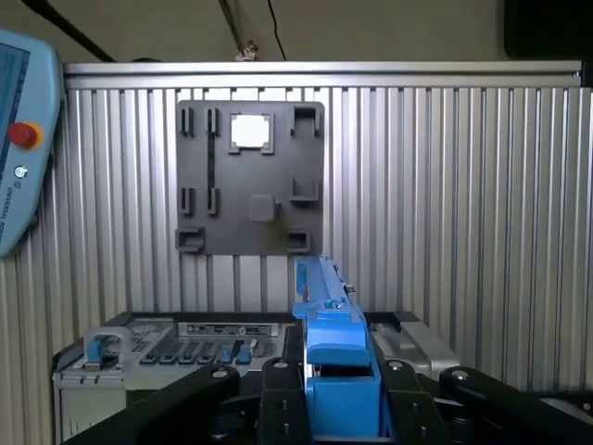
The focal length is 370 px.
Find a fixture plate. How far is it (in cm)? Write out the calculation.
Pixel: (251, 158)
Opposite edges: (247, 255), (251, 101)
Size in the image = sqrt((251 - 247)^2 + (255 - 101)^2) = 154 px
Real size ≈ 21.7 cm
Depth = focal length * real size / size in the image = 370 * 21.7 / 154 = 52.1 cm
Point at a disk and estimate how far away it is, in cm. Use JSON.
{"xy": [326, 316], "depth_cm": 13.1}
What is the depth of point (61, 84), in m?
0.492
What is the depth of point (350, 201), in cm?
52.8
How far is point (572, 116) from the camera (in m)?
0.530
